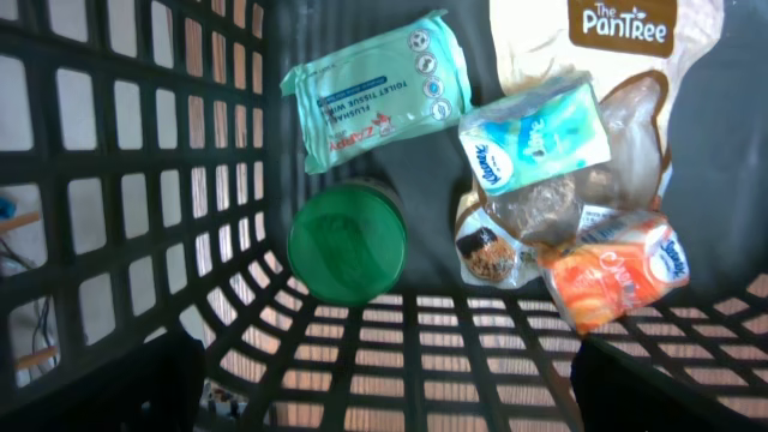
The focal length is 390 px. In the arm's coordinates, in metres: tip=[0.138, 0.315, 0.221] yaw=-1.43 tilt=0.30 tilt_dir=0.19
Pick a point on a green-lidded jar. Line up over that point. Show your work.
Green-lidded jar: at (348, 239)
Where the gripper would land: (386, 246)
Offset right in the picture ≈ -0.021 m
Offset up in the picture ≈ 0.003 m
Picture right, in the arm's axes = (cos(yaw), sin(yaw)) = (cos(-1.43), sin(-1.43)) = (0.140, -0.990)
Picture up, in the arm's axes = (-sin(yaw), cos(yaw)) = (0.990, 0.140)
Move = offset right × picture right + offset up × picture up = -0.021 × (0.140, -0.990) + 0.003 × (0.990, 0.140) = (0.000, 0.021) m
New position = tip + move = (0.138, 0.315) + (0.000, 0.021) = (0.138, 0.336) m
Distance to move = √(0.000² + 0.021²) = 0.021 m
Already lined up (within 0.02 m)? 0.021 ≥ 0.02, so no
